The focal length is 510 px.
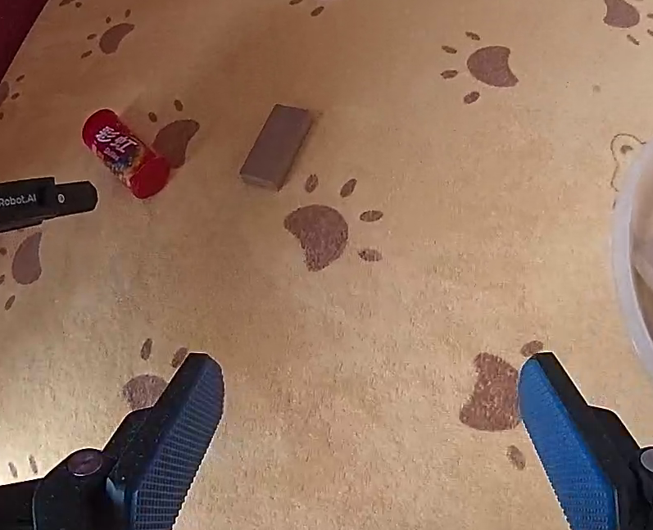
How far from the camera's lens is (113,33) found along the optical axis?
436 mm

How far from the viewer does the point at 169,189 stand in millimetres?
353

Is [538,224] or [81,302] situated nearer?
[538,224]

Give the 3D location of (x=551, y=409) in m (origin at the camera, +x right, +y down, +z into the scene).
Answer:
(0.046, 0.031, 0.095)

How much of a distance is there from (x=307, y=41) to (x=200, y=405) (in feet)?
1.122

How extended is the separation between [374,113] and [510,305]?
0.533 feet

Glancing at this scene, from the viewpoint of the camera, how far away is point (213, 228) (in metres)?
0.334

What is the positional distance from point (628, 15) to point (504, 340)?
305 millimetres

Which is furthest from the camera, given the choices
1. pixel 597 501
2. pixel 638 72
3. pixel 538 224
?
pixel 638 72

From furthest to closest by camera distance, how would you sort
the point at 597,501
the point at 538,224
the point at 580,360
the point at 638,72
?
1. the point at 638,72
2. the point at 538,224
3. the point at 580,360
4. the point at 597,501

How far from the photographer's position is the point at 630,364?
0.253m

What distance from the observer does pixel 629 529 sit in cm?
6.1

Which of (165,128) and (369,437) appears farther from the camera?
(165,128)

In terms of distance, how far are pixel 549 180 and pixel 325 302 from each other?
0.536ft

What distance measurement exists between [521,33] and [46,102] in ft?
1.434

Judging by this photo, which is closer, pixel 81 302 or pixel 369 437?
pixel 369 437

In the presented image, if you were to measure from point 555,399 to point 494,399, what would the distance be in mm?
183

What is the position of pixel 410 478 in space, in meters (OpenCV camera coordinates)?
(0.044, 0.119, 0.259)

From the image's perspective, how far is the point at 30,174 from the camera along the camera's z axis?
0.392 metres

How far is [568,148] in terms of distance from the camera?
12.04 inches

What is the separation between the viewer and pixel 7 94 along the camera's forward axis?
0.445 m

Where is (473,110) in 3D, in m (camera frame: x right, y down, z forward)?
(0.101, -0.107, 0.329)

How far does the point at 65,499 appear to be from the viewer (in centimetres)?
7.1
